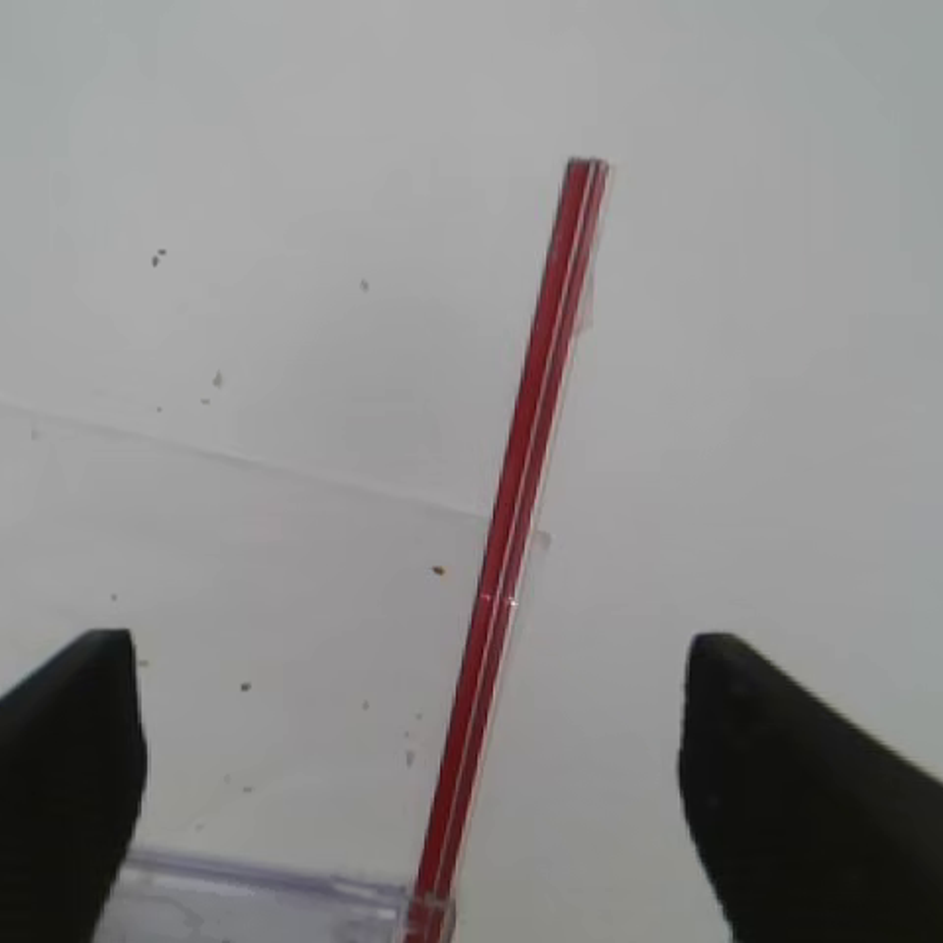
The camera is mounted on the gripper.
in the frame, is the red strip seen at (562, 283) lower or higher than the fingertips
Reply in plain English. In the frame, the red strip seen at (562, 283) appears higher than the fingertips.
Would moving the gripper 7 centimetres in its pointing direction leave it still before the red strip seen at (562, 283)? yes
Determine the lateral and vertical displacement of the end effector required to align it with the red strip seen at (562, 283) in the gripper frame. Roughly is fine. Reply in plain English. You point straight at the red strip seen at (562, 283) after moving 4 centimetres right and 2 centimetres up.
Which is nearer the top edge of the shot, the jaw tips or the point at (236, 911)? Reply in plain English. The jaw tips are closer to the top edge than the point at (236, 911).
